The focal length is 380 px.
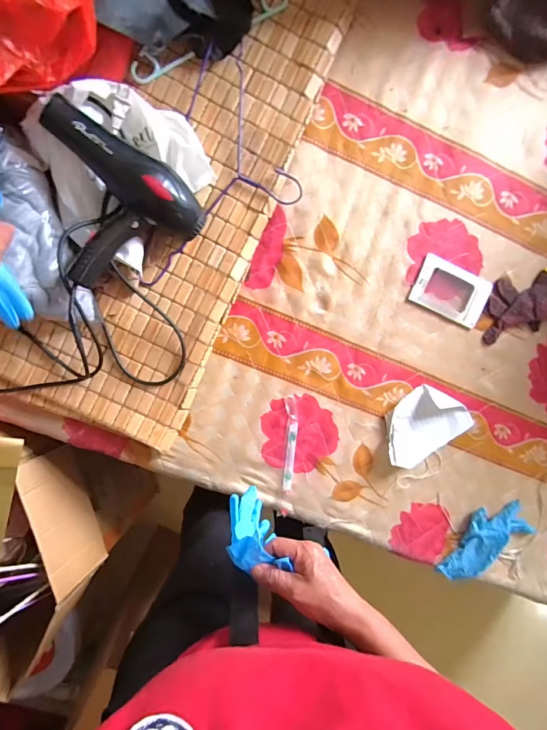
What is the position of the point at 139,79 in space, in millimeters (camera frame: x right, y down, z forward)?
(-211, -448, 599)

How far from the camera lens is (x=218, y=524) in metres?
0.622

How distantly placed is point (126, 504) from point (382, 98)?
39.88 inches

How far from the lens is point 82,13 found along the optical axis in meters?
0.412

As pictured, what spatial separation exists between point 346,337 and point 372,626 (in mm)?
435

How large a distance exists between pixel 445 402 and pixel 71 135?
715 mm

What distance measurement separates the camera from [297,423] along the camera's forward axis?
2.258ft

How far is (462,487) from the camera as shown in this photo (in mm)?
740

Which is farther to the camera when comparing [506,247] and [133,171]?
[506,247]

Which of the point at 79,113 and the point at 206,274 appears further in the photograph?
the point at 206,274

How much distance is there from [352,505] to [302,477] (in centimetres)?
11.4

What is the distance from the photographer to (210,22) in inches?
22.31

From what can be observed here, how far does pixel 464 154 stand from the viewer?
2.198 feet

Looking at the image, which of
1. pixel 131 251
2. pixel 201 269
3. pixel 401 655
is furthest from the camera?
pixel 201 269

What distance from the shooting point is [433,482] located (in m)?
0.731

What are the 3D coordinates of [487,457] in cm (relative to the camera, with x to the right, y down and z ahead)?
(41.4, 17.9, 73.8)

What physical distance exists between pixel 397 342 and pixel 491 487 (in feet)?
1.144

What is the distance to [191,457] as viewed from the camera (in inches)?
26.96

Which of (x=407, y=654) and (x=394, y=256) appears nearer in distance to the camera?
(x=407, y=654)

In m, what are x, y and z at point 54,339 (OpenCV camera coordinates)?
(-0.357, -0.041, 0.622)

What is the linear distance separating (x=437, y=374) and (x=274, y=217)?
1.357ft

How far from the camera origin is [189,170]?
59.2 centimetres

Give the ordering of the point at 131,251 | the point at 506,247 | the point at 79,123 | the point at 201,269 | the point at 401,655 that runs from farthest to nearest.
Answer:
the point at 506,247 > the point at 201,269 > the point at 131,251 > the point at 79,123 > the point at 401,655
